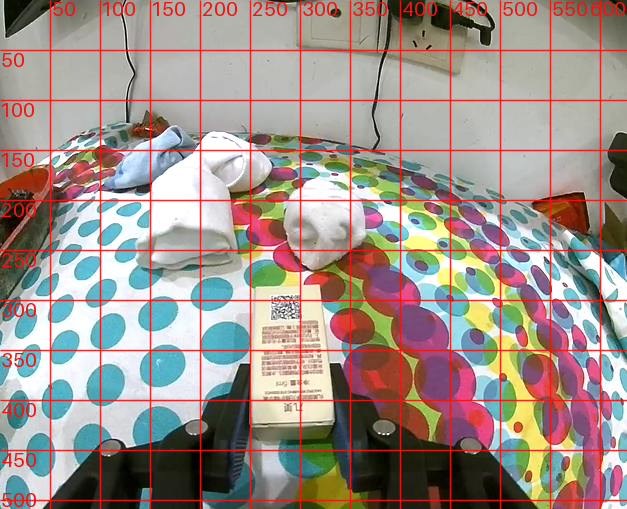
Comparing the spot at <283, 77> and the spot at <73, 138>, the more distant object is the spot at <73, 138>.
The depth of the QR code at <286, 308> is 11.7 cm.
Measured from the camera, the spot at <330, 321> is 14.9 cm away.
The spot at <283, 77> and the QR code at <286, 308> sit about 28.7 cm from each other.
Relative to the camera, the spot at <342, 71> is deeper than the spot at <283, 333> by 16.1 cm.
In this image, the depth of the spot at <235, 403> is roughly 8.3 cm.
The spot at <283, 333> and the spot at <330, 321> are 4.6 cm apart.
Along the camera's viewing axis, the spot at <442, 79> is 24.0 cm out.
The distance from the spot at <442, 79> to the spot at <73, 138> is 53.5 cm.
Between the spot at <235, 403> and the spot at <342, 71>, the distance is 31.5 cm.
